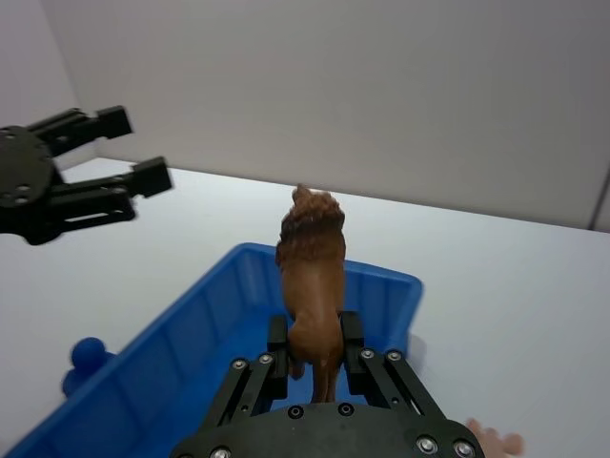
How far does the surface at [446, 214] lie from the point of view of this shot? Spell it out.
fifty-one centimetres
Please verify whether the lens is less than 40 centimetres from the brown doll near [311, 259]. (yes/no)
yes
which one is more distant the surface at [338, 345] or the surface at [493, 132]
the surface at [493, 132]
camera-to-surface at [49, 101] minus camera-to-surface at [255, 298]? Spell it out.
thirty-six centimetres
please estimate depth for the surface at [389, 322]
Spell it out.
thirty-two centimetres
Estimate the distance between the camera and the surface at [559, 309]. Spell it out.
thirty-five centimetres
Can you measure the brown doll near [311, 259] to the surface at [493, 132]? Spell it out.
forty centimetres
